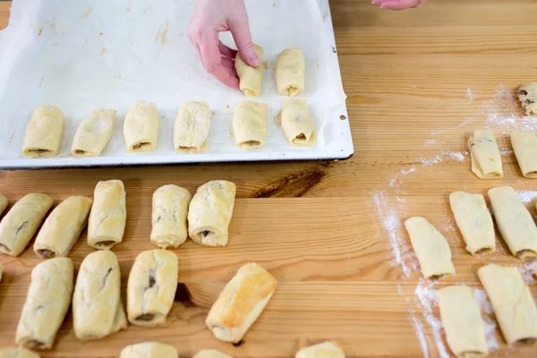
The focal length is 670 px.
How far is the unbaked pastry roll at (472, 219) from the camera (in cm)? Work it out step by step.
Opposite edges: (460, 191), (481, 253)
True span ≈ 6.4 cm
Span in pixels = √((481 − 460)² + (253 − 191)²) = 65 px
Depth = focal length × true span ÷ span in pixels = 670 × 6.4 ÷ 65 = 66.0 cm
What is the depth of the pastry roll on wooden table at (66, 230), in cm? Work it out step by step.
Opposite edges: (80, 195), (45, 258)
True span ≈ 6.9 cm
Span in pixels = √((80 − 45)² + (258 − 195)²) = 72 px
Depth = focal length × true span ÷ span in pixels = 670 × 6.9 ÷ 72 = 64.2 cm
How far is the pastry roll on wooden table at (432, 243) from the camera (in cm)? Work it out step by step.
Opposite edges: (419, 216), (441, 275)
True span ≈ 6.1 cm
Span in pixels = √((441 − 419)² + (275 − 216)²) = 63 px
Depth = focal length × true span ÷ span in pixels = 670 × 6.1 ÷ 63 = 64.9 cm
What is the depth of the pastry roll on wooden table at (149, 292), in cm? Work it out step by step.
Opposite edges: (155, 249), (149, 326)
True span ≈ 7.0 cm
Span in pixels = √((155 − 149)² + (326 − 249)²) = 77 px
Depth = focal length × true span ÷ span in pixels = 670 × 7.0 ÷ 77 = 60.9 cm
